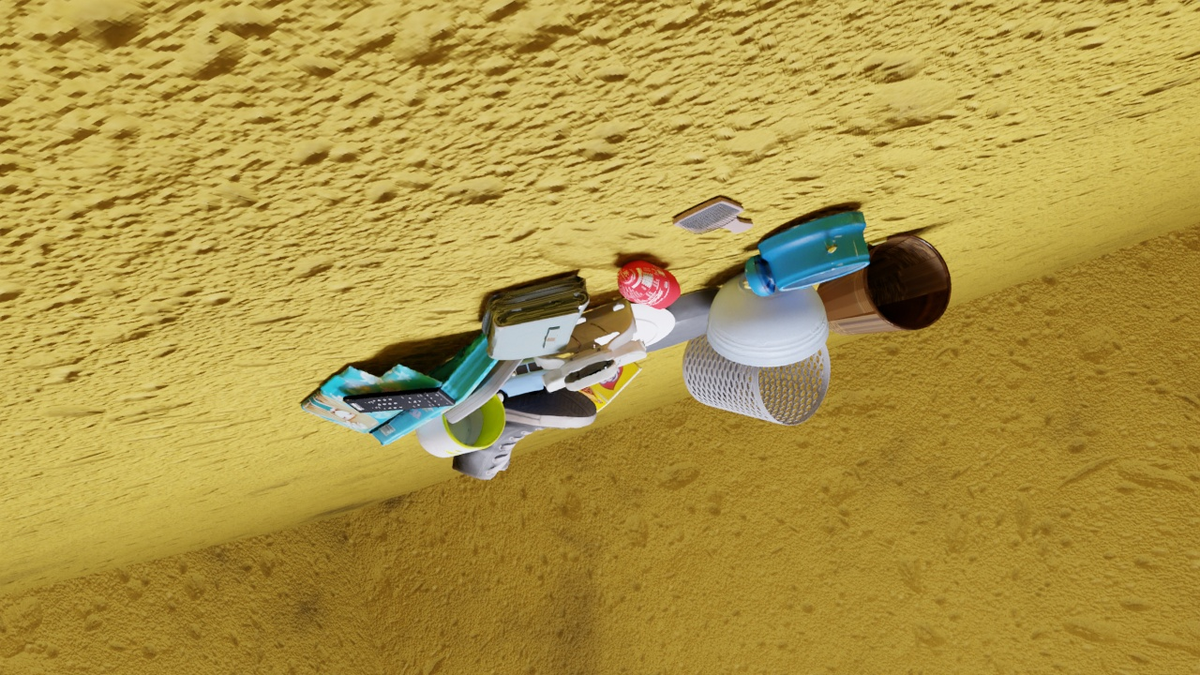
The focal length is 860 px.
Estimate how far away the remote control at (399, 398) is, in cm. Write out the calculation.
Opposite edges: (349, 405), (449, 396)
Physical size across the view: about 10.7 cm
Size in pixels = sqrt((449 - 349)^2 + (405 - 396)^2) = 100 px
Depth = focal length * physical size / size in pixels = 860 * 10.7 / 100 = 92.0 cm
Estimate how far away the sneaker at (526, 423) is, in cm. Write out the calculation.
Opposite edges: (452, 466), (584, 394)
Physical size across the view: about 21.8 cm
Size in pixels = sqrt((584 - 452)^2 + (466 - 394)^2) = 150 px
Depth = focal length * physical size / size in pixels = 860 * 21.8 / 150 = 125.0 cm
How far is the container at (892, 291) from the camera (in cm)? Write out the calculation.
Opposite edges: (817, 288), (951, 288)
Physical size across the view: about 19.2 cm
Size in pixels = 951 - 817 = 134 px
Depth = focal length * physical size / size in pixels = 860 * 19.2 / 134 = 123.2 cm
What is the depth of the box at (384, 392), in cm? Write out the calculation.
Opposite edges: (320, 417), (485, 335)
Physical size across the view: about 20.9 cm
Size in pixels = sqrt((485 - 320)^2 + (417 - 335)^2) = 184 px
Depth = focal length * physical size / size in pixels = 860 * 20.9 / 184 = 97.7 cm
